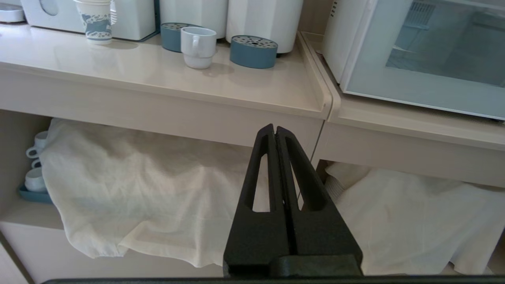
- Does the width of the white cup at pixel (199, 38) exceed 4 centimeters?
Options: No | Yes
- Yes
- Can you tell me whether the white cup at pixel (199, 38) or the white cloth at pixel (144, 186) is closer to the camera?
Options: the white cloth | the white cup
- the white cup
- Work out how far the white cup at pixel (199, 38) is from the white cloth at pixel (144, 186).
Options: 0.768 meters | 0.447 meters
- 0.447 meters
